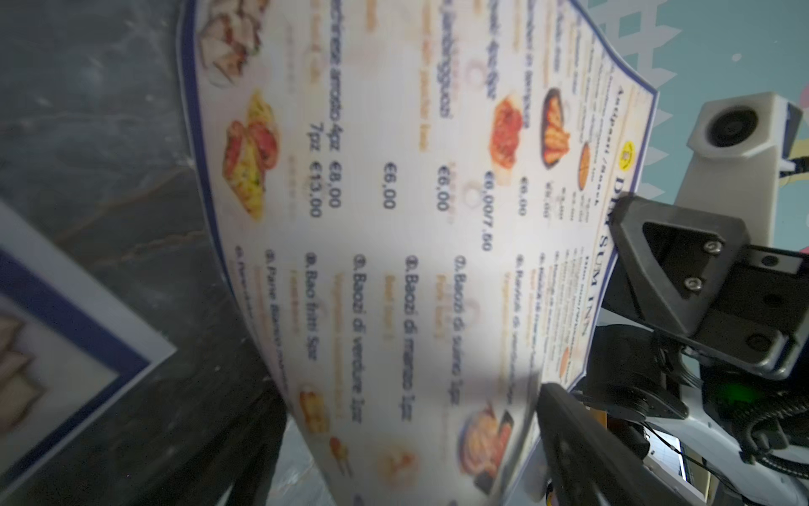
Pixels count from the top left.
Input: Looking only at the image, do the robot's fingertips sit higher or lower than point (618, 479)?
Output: higher
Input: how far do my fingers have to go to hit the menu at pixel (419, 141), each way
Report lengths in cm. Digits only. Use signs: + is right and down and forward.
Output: [0.2, -7.9, 0.1]
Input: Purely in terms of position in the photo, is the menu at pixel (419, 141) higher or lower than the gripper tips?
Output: higher
